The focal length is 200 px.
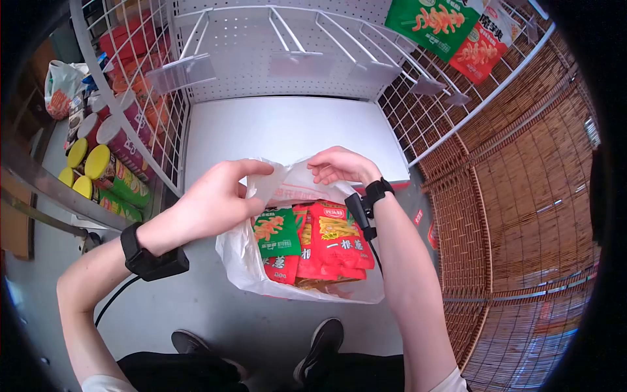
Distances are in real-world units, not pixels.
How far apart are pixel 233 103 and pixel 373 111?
512mm

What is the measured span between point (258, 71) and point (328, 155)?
14.33 inches

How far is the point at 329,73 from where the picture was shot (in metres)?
0.571

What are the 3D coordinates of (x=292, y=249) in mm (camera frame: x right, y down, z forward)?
(-16, 109, 405)

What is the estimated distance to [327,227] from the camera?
0.467 metres

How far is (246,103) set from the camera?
59.1 centimetres

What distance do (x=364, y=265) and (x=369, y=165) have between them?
223 millimetres

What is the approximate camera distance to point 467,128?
1.681ft

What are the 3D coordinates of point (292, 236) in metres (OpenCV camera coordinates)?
(-0.018, 0.086, 0.430)

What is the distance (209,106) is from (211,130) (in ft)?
0.317

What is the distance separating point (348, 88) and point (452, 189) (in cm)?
57.4

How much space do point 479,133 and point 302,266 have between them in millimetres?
739

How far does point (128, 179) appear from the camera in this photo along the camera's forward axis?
0.995 ft

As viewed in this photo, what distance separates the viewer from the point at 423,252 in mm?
216

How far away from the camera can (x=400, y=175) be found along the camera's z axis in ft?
2.004

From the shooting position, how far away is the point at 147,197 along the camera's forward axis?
1.319 feet

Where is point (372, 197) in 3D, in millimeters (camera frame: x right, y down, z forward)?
(121, 2, 324)

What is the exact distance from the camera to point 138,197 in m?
0.355
